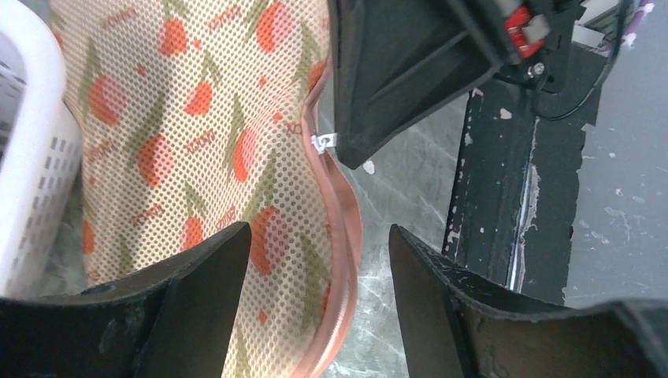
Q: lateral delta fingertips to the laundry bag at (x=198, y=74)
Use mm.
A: Left by 74 mm.
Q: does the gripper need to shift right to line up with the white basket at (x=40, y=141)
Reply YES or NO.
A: NO.
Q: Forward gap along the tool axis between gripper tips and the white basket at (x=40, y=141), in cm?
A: Approx. 1.9 cm.
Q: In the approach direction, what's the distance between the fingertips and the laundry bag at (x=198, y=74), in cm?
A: Approx. 9.7 cm.
